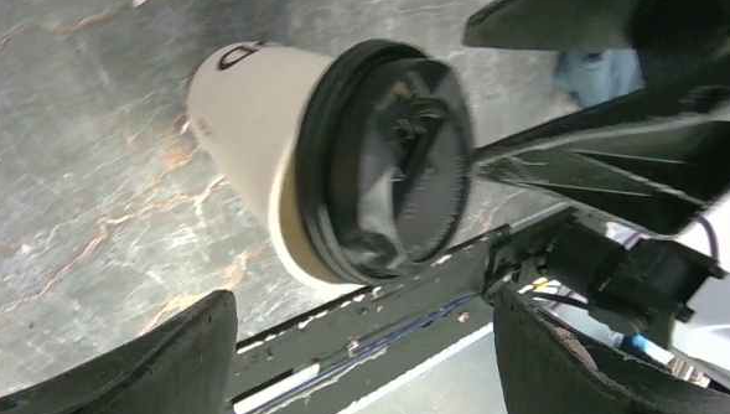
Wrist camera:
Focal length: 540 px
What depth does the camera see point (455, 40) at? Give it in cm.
34.9 centimeters
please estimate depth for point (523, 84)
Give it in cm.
41.3 centimeters
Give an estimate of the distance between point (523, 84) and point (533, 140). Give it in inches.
9.8 inches
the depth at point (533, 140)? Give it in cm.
18.3 centimeters
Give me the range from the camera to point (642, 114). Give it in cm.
16.3 centimeters
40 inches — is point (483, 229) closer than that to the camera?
Yes
